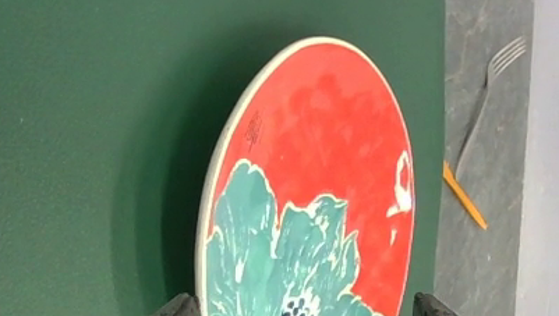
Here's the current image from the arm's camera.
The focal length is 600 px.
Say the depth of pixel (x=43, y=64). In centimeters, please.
21.7
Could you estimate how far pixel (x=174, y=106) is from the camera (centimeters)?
26.8
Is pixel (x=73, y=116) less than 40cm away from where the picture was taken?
Yes.
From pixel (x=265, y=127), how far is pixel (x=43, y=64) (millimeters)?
109
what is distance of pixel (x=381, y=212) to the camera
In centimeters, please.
39.7
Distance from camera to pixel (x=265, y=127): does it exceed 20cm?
Yes.
